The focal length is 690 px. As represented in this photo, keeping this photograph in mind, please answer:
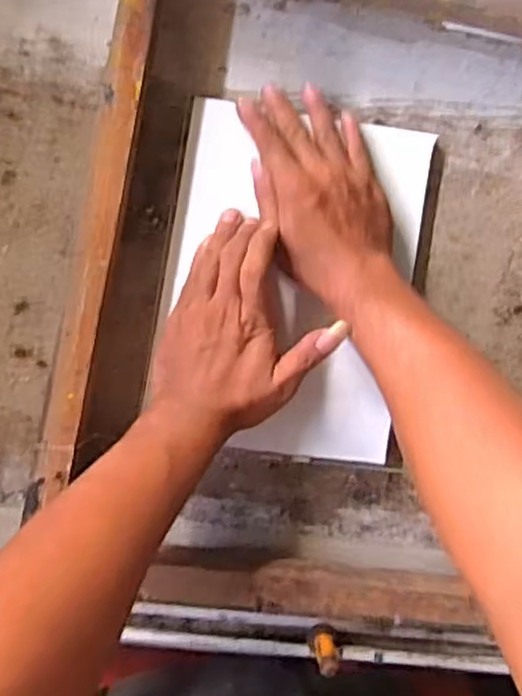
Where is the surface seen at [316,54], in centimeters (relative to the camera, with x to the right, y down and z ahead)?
(4.5, -24.3, 54.0)

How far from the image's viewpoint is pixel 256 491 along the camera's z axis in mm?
572

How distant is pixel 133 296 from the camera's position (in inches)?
21.57

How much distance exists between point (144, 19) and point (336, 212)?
20.1 cm

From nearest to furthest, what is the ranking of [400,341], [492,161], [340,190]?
[400,341], [340,190], [492,161]

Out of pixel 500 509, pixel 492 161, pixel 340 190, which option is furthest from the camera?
pixel 492 161

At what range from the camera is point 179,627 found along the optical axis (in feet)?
1.809

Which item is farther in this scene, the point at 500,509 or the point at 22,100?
the point at 22,100

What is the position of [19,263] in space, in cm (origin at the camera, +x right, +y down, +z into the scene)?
(-18.4, -6.8, 54.5)

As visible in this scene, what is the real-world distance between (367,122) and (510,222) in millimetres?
150

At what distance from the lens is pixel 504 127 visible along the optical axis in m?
0.555

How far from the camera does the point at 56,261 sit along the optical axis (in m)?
0.548

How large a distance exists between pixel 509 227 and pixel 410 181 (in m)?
0.098

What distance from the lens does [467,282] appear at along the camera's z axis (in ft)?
1.859

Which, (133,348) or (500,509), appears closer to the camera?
(500,509)

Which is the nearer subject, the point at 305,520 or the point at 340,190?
the point at 340,190

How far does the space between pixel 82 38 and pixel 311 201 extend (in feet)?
0.739

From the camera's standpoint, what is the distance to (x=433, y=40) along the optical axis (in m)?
0.541

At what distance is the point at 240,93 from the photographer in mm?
538

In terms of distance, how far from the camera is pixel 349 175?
517 millimetres

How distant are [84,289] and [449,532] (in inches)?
11.43

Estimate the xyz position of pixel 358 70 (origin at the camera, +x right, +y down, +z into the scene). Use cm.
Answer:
(8.1, -23.1, 54.2)

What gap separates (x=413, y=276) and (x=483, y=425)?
20.2cm
